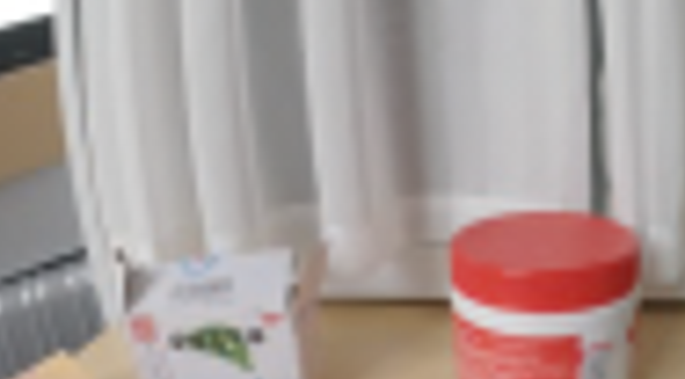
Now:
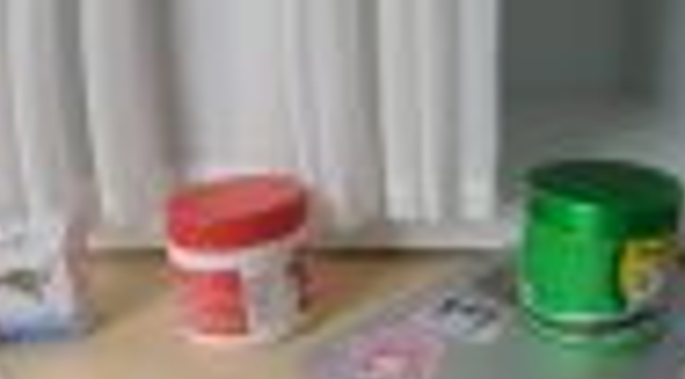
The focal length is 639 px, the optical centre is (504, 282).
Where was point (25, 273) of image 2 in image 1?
[225, 331]
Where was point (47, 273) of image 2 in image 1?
[259, 332]
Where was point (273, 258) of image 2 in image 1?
[616, 320]
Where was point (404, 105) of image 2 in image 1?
out of view
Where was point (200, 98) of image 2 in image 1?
[450, 114]
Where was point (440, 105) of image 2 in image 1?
out of view
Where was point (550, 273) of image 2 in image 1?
out of view
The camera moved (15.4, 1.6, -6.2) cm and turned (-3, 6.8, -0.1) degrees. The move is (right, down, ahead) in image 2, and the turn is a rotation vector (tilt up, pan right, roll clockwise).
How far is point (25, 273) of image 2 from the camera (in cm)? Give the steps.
Same point in image 1: (225, 331)
Lens distortion: too large to triangulate
Depth by eye ≈ 35.3 cm
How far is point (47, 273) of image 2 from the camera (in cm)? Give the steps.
Same point in image 1: (259, 332)
Lens distortion: too large to triangulate
Depth by eye ≈ 35.7 cm
